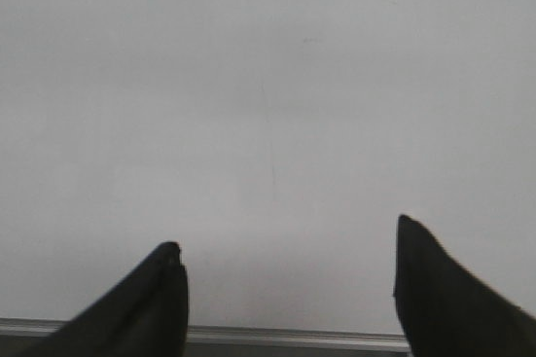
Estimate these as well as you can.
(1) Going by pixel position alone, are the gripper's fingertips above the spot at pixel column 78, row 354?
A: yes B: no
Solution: A
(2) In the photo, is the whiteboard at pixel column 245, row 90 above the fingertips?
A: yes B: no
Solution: A
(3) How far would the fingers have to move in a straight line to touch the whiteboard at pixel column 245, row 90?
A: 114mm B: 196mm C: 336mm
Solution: B
